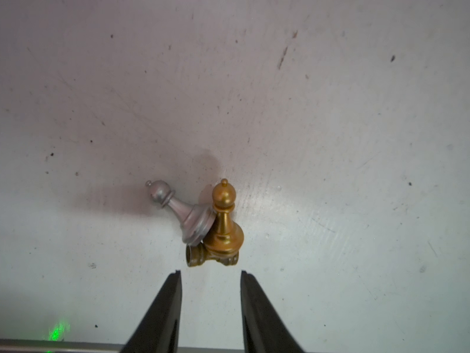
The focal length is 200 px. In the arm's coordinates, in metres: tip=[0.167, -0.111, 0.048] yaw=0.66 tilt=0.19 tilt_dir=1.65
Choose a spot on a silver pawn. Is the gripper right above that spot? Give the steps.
Silver pawn: at (197, 216)
Going straight down, the gripper lands at: (205, 255)
Offset right in the picture ≈ -0.004 m
Offset up in the picture ≈ 0.023 m
Picture right, in the arm's axes = (cos(yaw), sin(yaw)) = (cos(0.66), sin(0.66)) = (0.790, 0.613)
Picture up, in the arm's axes = (-sin(yaw), cos(yaw)) = (-0.613, 0.790)
Move = offset right × picture right + offset up × picture up = -0.004 × (0.790, 0.613) + 0.023 × (-0.613, 0.790) = (-0.017, 0.016) m
Goal = tip + move = (0.167, -0.111) + (-0.017, 0.016) = (0.150, -0.095) m
Length of the move = √((-0.017)² + 0.016²) = 0.023 m
Lined up (within 0.02 m)? 0.023 ≥ 0.02, so no
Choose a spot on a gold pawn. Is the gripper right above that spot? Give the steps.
Gold pawn: at (222, 241)
Going straight down, the gripper lands at: (205, 255)
Offset right in the picture ≈ 0.009 m
Offset up in the picture ≈ 0.010 m
Picture right, in the arm's axes = (cos(yaw), sin(yaw)) = (cos(0.66), sin(0.66)) = (0.790, 0.613)
Picture up, in the arm's axes = (-sin(yaw), cos(yaw)) = (-0.613, 0.790)
Move = offset right × picture right + offset up × picture up = 0.009 × (0.790, 0.613) + 0.010 × (-0.613, 0.790) = (0.001, 0.013) m
Goal = tip + move = (0.167, -0.111) + (0.001, 0.013) = (0.168, -0.098) m
Length of the move = √(0.001² + 0.013²) = 0.013 m
Lined up (within 0.02 m)? 0.013 < 0.02, so yes
